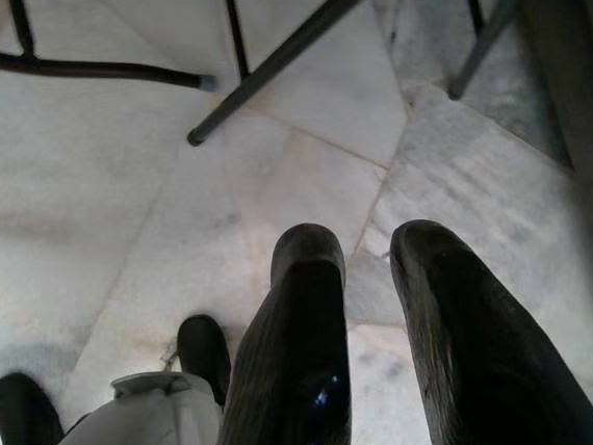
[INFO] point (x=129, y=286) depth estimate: 63.3 centimeters.
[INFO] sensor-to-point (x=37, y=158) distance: 64.0 centimeters.
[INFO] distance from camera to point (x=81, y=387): 62.2 centimeters.
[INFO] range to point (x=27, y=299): 62.7 centimeters.
